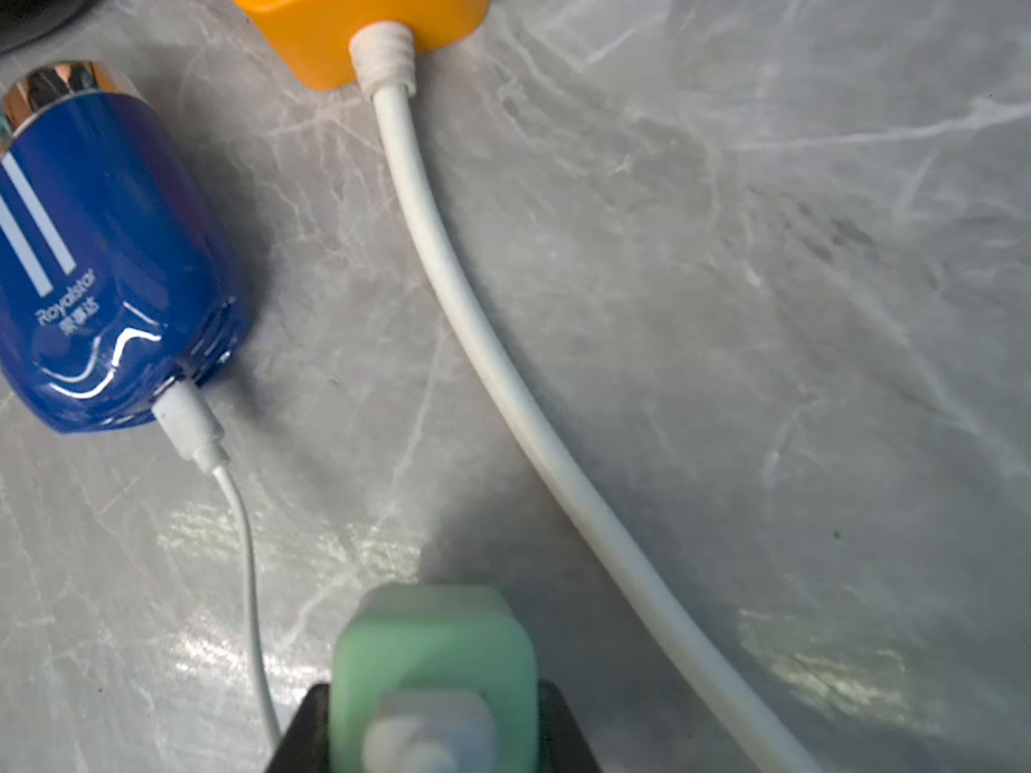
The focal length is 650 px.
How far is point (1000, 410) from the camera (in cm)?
11.7
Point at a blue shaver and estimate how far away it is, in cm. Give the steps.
Pixel: (77, 234)
Edge pixels: (1, 102), (162, 389)
Apparent span = sqrt((162 - 1)**2 + (389 - 102)**2) = 329 px
True span ~ 6.7 cm
Depth = focal length * true span / apparent span = 650 * 6.7 / 329 = 13.2 cm
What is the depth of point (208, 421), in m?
0.14
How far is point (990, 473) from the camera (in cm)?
11.6
